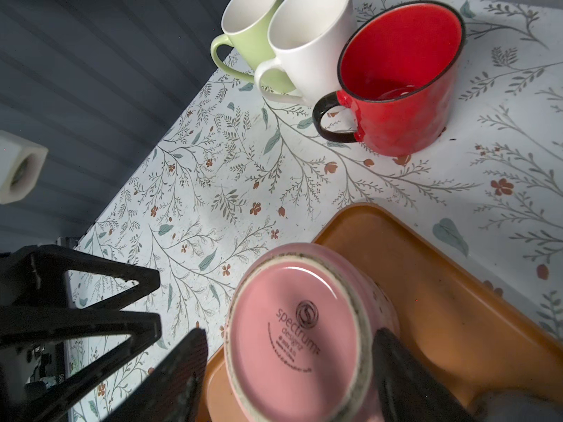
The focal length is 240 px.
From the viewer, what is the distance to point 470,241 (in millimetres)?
186

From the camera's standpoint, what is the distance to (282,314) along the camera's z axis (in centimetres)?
12.3

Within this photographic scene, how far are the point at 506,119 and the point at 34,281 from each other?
15.16 inches

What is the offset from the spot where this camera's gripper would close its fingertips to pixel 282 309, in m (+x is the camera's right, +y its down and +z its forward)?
(-0.002, -0.001, 0.028)

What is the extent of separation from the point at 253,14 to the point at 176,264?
31.7 cm

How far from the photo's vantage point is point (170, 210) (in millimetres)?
385

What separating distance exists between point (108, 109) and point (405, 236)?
55.0 cm

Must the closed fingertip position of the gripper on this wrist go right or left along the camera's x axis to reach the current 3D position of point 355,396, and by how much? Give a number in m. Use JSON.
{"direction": "right", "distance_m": 0.027}

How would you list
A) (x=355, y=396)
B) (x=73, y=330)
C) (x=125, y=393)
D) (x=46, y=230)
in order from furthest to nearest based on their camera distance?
(x=46, y=230), (x=125, y=393), (x=73, y=330), (x=355, y=396)

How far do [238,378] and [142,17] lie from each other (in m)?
0.540

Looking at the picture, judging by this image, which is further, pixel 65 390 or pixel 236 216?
pixel 236 216

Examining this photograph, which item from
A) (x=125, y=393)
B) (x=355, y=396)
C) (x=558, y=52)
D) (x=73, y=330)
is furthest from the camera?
(x=125, y=393)

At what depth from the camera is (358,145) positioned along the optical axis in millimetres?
263

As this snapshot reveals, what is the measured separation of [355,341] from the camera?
0.100 meters

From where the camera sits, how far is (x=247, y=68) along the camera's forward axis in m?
0.407

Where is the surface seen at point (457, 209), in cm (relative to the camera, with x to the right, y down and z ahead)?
(15.1, -0.1, 19.7)

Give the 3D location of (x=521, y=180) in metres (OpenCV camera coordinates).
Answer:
(0.192, -0.023, 0.182)

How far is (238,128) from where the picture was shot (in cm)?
36.9

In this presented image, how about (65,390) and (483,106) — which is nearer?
(65,390)

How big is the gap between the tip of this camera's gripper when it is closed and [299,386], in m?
0.029

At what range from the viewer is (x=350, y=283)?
0.356ft

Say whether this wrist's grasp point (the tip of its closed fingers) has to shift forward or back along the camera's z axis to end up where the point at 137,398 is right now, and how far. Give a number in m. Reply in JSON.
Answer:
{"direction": "back", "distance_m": 0.034}

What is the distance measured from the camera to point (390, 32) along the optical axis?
20.0 cm

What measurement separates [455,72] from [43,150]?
269mm

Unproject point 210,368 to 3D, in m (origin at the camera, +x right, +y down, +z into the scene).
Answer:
(-0.074, 0.155, 0.256)

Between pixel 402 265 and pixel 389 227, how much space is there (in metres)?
0.033

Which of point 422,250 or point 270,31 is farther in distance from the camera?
point 270,31
